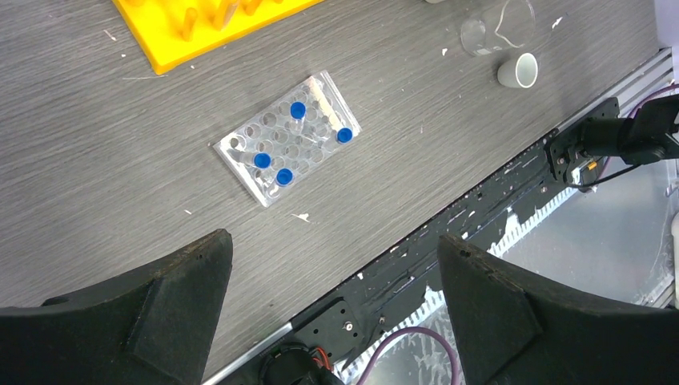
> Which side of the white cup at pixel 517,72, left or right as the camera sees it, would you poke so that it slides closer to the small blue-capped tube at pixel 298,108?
right
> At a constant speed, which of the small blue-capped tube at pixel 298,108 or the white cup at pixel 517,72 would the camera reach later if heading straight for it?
the white cup
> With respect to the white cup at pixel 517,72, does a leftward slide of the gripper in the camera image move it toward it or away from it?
away from it
